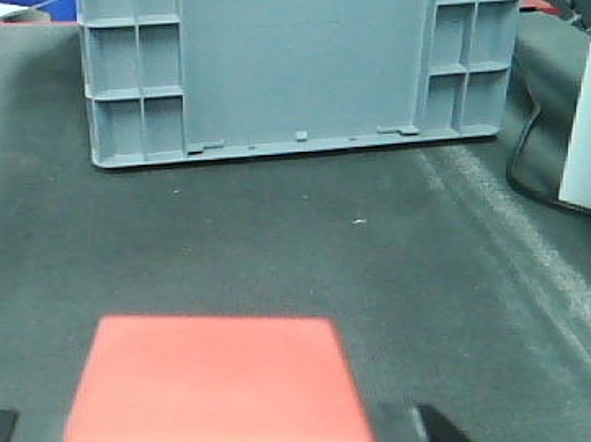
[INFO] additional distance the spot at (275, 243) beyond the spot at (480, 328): 98 millimeters
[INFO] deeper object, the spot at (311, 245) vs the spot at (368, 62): the spot at (368, 62)
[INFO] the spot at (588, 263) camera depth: 593 millimeters
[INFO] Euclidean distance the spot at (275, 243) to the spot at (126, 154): 193 millimeters
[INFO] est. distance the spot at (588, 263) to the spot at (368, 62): 268 millimeters
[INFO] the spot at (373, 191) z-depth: 700 millimeters
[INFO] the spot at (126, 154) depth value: 728 millimeters
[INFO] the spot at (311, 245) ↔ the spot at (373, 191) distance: 109 millimeters
